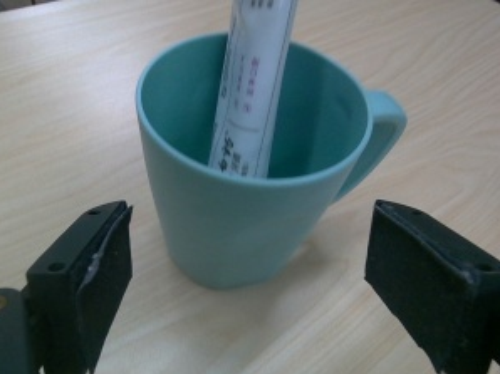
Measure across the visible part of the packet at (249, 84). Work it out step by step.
Real size ≈ 2.2 cm
Endpoints: (222, 81), (278, 89)
Size in the image = sqrt((278 - 222)^2 + (89 - 81)^2) = 57 px
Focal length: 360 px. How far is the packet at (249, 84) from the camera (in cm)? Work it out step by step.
Distance = focal length * real size / size in the image = 360 * 2.2 / 57 = 13.9 cm
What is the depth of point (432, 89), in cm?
32.2
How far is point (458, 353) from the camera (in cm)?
7.0
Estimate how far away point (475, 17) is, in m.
0.42
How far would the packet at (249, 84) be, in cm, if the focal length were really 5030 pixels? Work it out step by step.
Distance = focal length * real size / size in the image = 5030 * 2.2 / 57 = 194.1 cm
